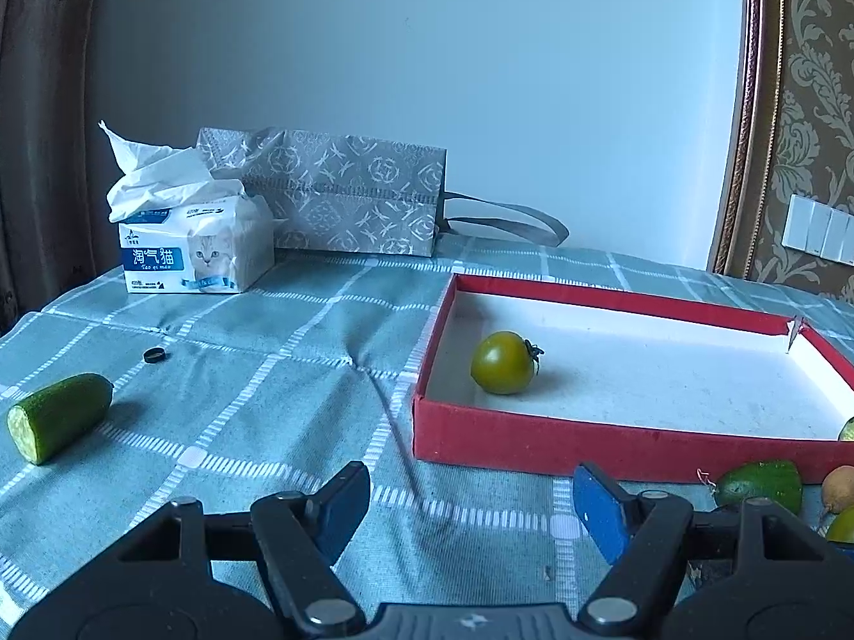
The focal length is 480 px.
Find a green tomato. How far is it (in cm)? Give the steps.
Position in the image: (504, 361)
Edge pixels: (489, 393), (518, 335)
Size in pixels = √((518 − 489)² + (393 − 335)²) = 65 px
Physical size ≈ 3.8 cm
Distance = focal length × physical size / size in pixels = 480 × 3.8 / 65 = 28.1 cm
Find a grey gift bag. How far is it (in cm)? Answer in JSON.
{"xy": [334, 191], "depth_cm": 47.6}
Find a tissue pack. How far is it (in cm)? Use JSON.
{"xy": [216, 246], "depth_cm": 35.6}
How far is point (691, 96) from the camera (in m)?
0.633
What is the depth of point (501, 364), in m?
0.271
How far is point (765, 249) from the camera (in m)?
0.668
